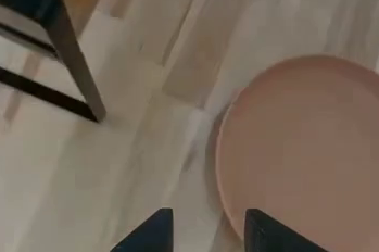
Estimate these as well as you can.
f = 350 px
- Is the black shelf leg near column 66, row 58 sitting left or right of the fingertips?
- I'd say left.
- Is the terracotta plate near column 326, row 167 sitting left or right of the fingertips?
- I'd say right.
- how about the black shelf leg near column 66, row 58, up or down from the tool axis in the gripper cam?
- Up.
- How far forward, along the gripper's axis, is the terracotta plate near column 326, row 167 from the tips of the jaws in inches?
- The terracotta plate near column 326, row 167 is 7.3 in ahead.
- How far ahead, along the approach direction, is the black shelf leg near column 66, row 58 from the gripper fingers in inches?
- It's 1.8 in.
